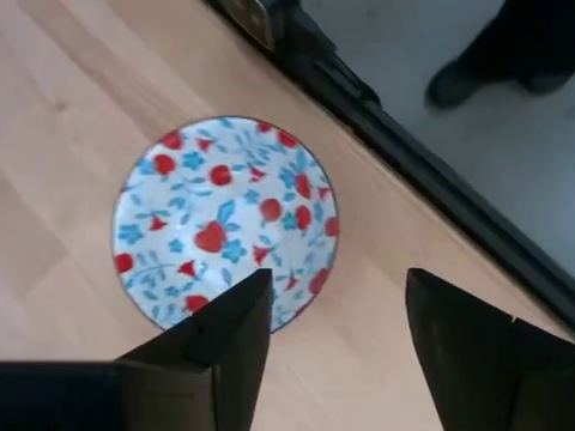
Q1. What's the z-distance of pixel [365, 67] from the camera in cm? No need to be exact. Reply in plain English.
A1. About 79 centimetres from the camera.

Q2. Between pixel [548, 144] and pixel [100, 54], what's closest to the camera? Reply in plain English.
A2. Pixel [100, 54] is closest.

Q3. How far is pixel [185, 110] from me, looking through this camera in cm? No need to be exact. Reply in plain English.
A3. That's 28 centimetres.

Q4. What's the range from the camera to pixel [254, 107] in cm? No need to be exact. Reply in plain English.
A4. Approximately 27 centimetres.

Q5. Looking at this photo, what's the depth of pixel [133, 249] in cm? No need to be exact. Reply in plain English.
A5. 22 centimetres, roughly.

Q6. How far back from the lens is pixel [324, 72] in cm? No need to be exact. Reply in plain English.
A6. Roughly 27 centimetres from the viewpoint.

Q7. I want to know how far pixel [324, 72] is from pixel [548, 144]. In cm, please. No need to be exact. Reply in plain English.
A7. 66 centimetres or so.

